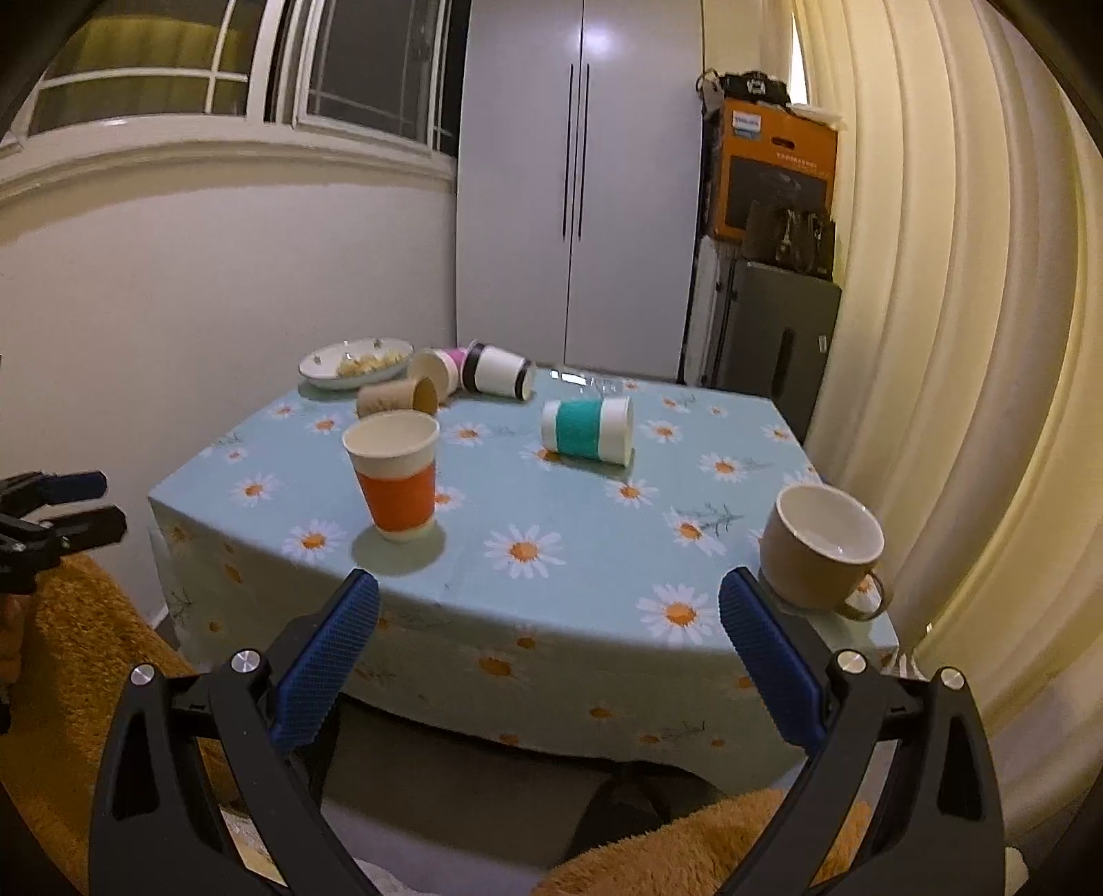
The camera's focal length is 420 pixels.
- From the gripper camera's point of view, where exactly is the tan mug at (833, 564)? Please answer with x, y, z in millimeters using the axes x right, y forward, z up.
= (198, 237, -74)
